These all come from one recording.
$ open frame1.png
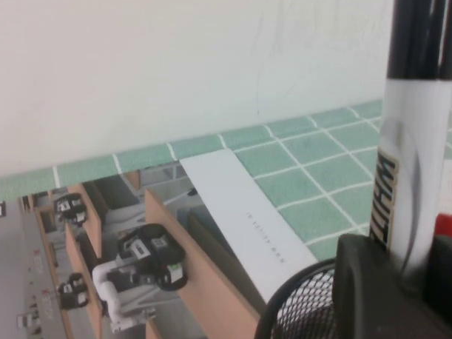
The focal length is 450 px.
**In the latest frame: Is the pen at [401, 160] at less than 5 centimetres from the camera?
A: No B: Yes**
A

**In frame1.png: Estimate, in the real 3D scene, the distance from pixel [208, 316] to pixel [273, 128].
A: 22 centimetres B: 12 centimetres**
A

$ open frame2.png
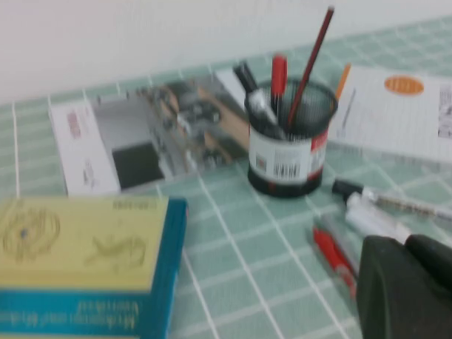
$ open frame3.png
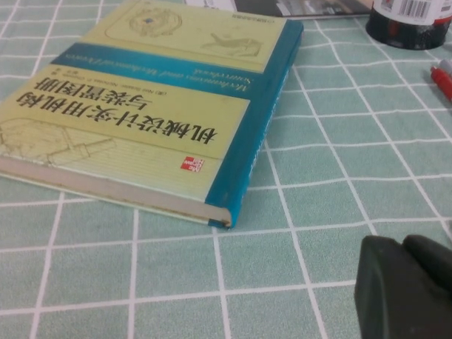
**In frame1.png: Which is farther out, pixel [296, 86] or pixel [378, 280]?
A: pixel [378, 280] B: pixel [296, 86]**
B

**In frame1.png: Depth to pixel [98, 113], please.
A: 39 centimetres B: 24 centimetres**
A

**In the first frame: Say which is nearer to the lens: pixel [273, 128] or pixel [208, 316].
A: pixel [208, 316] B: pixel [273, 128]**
A

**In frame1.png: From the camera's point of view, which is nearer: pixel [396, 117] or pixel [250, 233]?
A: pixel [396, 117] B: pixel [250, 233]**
A

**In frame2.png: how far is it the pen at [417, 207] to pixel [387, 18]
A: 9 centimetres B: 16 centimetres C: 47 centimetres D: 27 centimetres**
C

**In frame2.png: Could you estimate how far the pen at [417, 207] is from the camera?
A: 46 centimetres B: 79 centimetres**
A

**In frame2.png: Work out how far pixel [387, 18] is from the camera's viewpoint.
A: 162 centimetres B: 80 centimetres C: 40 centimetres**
B

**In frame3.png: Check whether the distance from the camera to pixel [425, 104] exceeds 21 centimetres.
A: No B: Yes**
B

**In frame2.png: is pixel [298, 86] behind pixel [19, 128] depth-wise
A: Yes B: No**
B

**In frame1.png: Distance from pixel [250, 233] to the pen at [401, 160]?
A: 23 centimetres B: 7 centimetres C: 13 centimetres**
A

